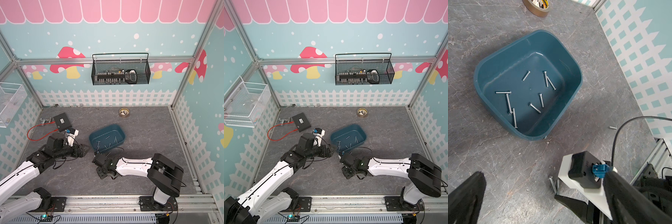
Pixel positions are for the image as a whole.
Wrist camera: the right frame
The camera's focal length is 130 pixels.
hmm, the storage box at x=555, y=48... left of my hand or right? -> right
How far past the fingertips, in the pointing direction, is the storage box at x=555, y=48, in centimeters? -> approximately 30.6 centimeters
